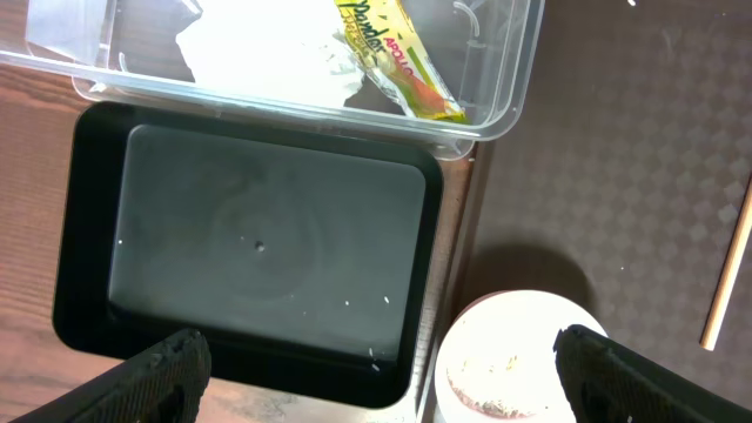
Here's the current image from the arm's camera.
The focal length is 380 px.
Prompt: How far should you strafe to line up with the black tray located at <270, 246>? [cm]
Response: 8.7 centimeters to the left.

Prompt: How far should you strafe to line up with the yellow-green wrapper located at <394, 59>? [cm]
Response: 1.2 centimeters to the right.

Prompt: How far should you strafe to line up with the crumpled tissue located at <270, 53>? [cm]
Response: 7.6 centimeters to the left.

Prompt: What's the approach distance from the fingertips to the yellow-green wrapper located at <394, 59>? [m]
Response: 0.225 meters.

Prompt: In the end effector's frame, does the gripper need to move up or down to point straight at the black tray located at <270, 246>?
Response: Down.

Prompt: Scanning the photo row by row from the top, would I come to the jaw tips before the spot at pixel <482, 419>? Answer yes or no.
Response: Yes.

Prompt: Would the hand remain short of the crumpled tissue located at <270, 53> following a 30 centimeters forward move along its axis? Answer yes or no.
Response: No.

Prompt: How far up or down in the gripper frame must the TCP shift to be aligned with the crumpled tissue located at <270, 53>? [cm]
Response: 5.5 centimeters up.

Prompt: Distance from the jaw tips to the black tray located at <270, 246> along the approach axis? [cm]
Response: 19.5 centimeters.

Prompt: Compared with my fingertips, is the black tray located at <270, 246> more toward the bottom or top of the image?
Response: Top.

